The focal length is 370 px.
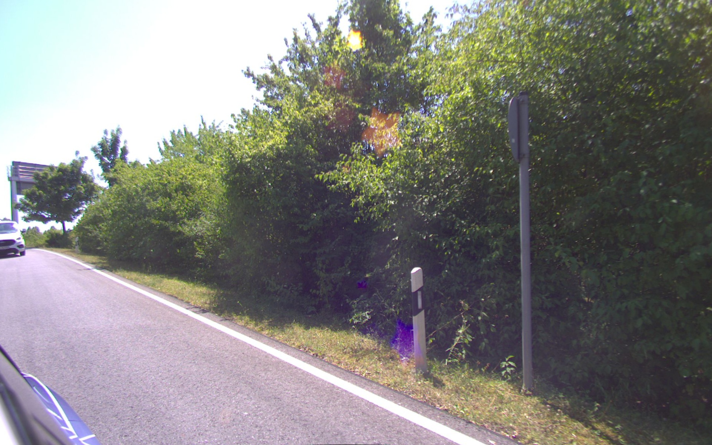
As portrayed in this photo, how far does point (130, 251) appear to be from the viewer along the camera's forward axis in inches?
565

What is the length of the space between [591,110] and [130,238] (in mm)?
17455

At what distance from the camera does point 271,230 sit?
345 inches

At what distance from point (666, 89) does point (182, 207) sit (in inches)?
491

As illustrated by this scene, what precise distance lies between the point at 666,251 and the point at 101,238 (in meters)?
22.5

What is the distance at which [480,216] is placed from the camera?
495 centimetres

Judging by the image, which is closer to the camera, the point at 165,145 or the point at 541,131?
the point at 541,131

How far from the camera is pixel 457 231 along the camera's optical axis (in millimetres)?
5184

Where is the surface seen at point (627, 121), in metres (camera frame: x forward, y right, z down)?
(3.48, 2.61, -0.92)

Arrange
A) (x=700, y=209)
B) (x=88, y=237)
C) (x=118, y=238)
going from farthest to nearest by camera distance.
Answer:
(x=88, y=237) → (x=118, y=238) → (x=700, y=209)

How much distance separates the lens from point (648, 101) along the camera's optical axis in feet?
11.1

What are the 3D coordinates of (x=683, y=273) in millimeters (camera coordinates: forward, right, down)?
(3123, 2813, 426)

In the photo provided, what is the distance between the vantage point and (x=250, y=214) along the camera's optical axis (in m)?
9.38

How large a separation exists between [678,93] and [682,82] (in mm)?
95

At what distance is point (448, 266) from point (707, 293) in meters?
2.77

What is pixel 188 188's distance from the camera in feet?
46.2

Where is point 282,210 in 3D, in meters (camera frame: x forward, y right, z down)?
(7.51, -1.38, -0.21)

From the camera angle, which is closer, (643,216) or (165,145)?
(643,216)

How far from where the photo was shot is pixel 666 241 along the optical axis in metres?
3.37

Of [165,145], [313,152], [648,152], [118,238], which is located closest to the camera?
[648,152]

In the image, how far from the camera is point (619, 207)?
3679 mm

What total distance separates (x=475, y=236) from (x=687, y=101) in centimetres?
250

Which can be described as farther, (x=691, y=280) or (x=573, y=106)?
(x=573, y=106)
